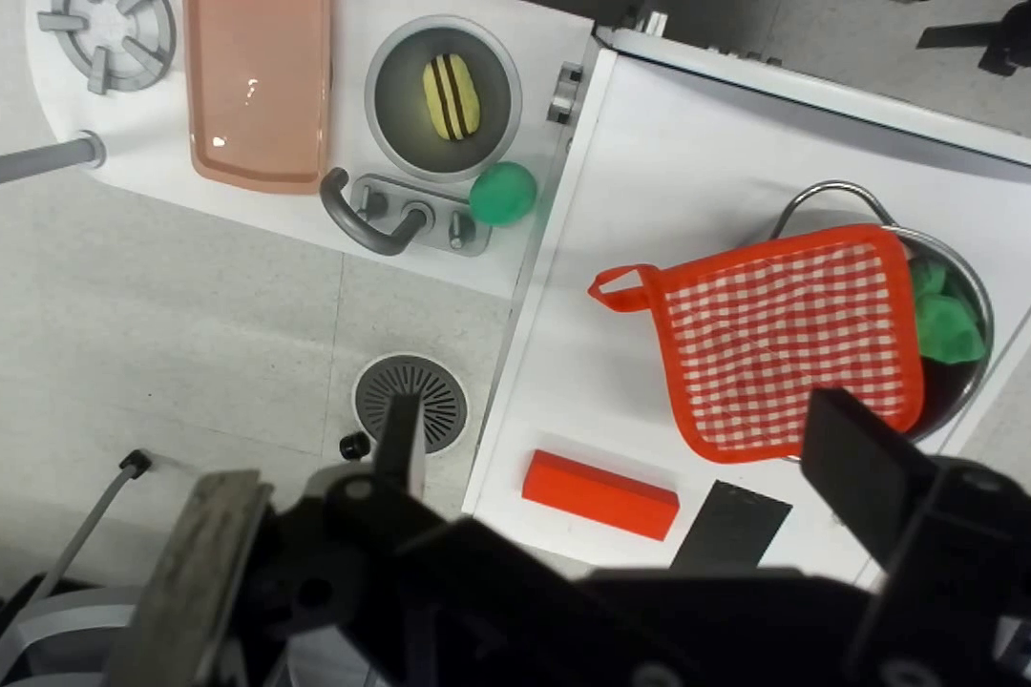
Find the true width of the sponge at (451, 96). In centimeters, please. Probably around 5.1cm.
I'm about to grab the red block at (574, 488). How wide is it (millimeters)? The red block at (574, 488): about 32mm.
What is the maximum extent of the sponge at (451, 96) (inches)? Around 3.3in, longest side.
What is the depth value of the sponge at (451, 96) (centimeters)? About 71.7cm from the camera.
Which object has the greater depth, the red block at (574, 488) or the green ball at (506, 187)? The green ball is farther.
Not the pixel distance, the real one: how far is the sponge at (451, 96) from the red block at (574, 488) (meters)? They're about 0.456m apart.
